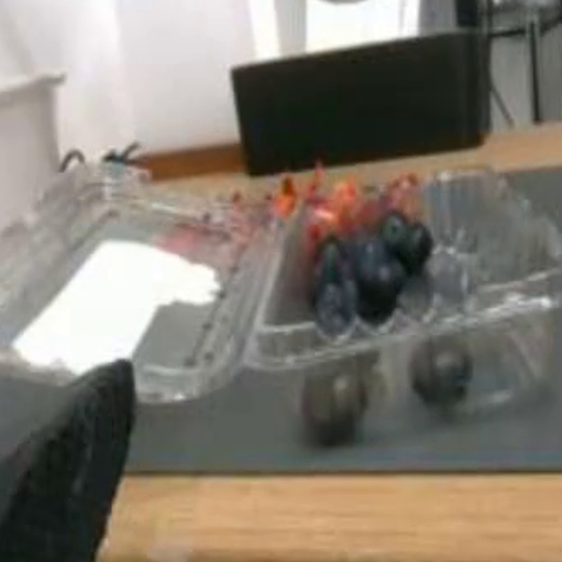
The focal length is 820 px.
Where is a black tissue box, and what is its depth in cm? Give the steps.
Pixel: (398, 97)
Edge pixels: (239, 121), (484, 86)
Apparent size = √((484 − 239)² + (121 − 86)²) = 247 px
Physical size ≈ 21.9 cm
Depth = focal length × physical size ÷ apparent size = 820 × 21.9 ÷ 247 = 72.7 cm
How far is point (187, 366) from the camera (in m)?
0.241
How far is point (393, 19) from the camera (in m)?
0.777
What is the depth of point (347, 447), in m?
0.211
